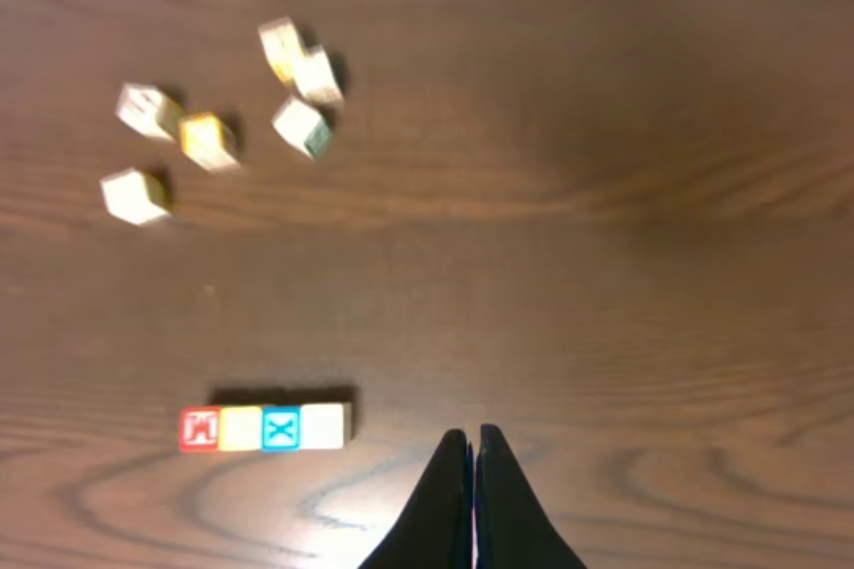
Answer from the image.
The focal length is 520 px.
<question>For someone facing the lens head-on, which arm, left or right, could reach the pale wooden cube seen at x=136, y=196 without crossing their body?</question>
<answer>right</answer>
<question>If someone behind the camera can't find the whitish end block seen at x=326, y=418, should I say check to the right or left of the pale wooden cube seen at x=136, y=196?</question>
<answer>right</answer>
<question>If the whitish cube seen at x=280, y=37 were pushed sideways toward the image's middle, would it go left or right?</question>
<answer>right</answer>
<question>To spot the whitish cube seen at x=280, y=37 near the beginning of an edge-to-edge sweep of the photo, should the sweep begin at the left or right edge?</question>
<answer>left</answer>
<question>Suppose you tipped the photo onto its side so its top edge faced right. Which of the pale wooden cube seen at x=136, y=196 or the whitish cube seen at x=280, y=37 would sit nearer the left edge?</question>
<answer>the pale wooden cube</answer>
